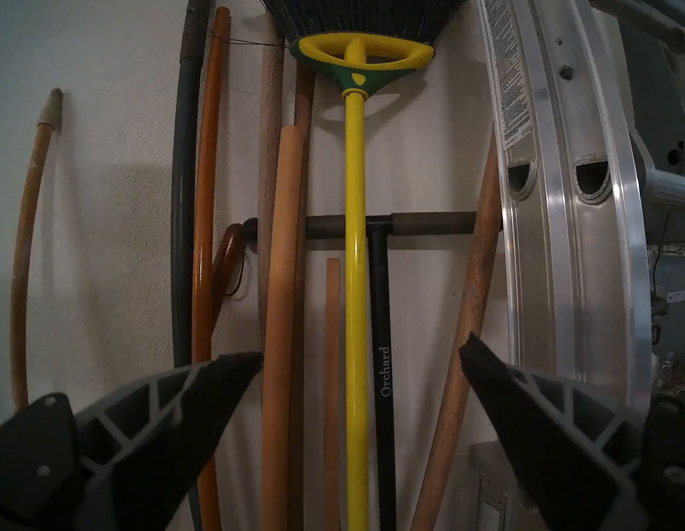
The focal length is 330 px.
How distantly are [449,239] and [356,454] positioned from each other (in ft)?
1.174

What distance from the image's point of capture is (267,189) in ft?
1.402

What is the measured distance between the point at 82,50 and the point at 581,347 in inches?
31.30

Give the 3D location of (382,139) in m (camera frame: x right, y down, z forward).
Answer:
(0.062, -0.202, 0.518)

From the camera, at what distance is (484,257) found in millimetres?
399

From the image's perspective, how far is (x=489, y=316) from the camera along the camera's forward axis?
1.793 feet

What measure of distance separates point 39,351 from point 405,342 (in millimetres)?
609

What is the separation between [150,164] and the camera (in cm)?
48.1

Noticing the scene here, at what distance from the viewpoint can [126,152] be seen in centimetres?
47.5

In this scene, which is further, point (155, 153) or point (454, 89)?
point (454, 89)

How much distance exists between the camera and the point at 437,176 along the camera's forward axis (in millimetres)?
529

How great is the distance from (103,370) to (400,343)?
47.9 cm

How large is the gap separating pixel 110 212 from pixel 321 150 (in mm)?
338

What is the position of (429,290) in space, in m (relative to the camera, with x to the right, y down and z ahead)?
(0.143, 0.040, 0.536)

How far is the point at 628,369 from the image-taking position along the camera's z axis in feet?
0.620

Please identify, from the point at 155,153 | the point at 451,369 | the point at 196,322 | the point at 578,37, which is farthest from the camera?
the point at 155,153

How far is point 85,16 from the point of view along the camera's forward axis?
17.79 inches

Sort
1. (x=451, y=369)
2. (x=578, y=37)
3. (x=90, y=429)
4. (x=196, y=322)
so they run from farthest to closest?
(x=451, y=369)
(x=196, y=322)
(x=578, y=37)
(x=90, y=429)

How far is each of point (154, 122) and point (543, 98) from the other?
52.1 centimetres

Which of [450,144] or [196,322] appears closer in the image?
[196,322]

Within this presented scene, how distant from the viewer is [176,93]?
1.427ft

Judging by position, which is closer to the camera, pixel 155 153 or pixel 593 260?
pixel 593 260

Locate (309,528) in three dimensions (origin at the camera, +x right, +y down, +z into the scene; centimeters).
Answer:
(-5.9, 43.6, 49.1)
